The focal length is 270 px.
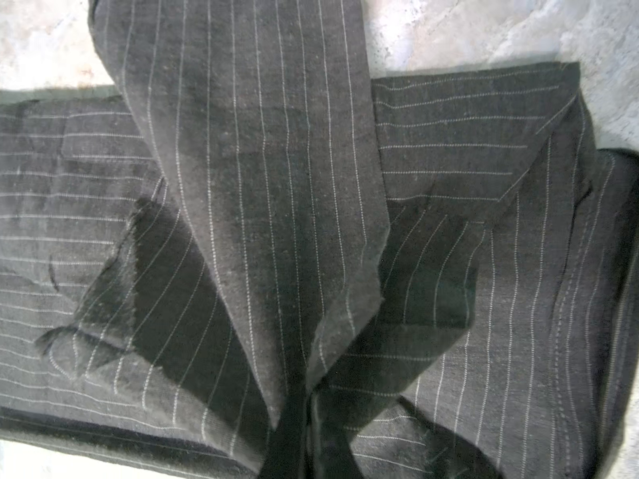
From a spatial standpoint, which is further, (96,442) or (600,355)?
(96,442)

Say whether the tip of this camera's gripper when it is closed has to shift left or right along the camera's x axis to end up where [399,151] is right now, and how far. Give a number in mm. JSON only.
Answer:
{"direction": "right", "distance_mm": 46}

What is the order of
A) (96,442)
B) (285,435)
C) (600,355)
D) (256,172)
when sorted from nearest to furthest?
(285,435)
(256,172)
(600,355)
(96,442)

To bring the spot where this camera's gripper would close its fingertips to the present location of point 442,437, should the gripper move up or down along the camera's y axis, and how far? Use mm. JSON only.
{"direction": "down", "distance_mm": 66}

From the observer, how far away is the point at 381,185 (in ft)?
0.459

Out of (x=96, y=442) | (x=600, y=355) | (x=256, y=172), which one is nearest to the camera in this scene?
(x=256, y=172)

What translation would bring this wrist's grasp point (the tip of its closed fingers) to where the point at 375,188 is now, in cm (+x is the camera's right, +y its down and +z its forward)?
(3.4, -7.4, 4.5)

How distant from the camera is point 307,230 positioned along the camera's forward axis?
13.8 centimetres

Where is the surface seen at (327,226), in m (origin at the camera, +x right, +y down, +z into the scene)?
(0.004, -0.006, 0.141)

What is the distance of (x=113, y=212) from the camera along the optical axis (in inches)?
6.11

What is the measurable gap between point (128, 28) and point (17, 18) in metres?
0.146

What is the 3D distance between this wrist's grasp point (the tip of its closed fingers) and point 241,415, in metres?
0.040

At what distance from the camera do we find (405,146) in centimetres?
13.9

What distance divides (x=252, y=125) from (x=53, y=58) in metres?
0.171

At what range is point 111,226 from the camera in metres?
0.154

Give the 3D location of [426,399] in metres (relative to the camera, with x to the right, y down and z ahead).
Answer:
(0.065, 0.092, 0.171)

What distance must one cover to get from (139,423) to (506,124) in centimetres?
30.0

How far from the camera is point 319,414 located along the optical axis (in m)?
0.073

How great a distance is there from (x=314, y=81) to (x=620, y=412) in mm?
237

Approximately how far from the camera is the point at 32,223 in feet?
0.520

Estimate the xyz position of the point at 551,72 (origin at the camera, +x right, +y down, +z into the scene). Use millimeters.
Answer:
(111, -76, 134)

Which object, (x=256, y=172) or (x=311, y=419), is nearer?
(x=311, y=419)

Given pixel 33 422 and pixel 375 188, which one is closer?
pixel 375 188

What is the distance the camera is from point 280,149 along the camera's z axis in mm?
134

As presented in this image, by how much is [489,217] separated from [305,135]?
0.333ft

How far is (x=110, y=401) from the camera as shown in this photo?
0.200 metres

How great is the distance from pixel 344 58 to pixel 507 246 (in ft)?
0.417
